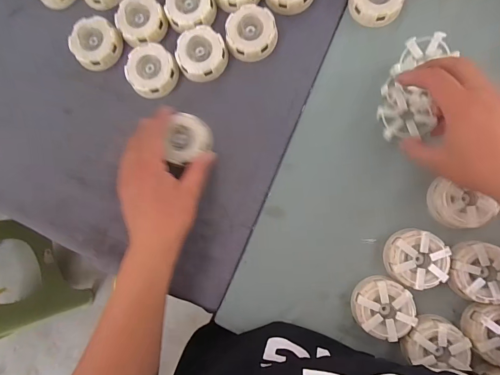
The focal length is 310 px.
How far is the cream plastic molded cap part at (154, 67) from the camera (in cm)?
38.5
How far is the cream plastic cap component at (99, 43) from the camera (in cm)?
39.7
